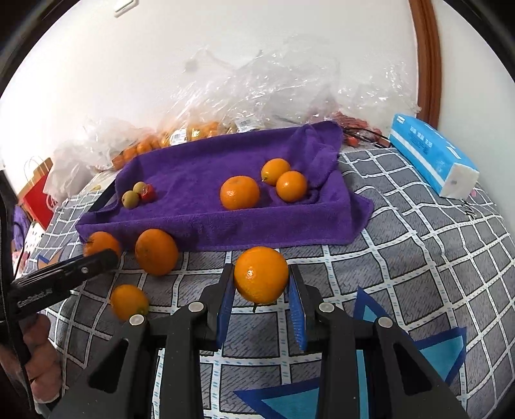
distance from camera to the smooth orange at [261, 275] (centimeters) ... 10.1
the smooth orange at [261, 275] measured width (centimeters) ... 3.1
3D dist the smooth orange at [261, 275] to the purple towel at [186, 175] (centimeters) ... 24.3
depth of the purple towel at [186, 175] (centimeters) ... 29.0
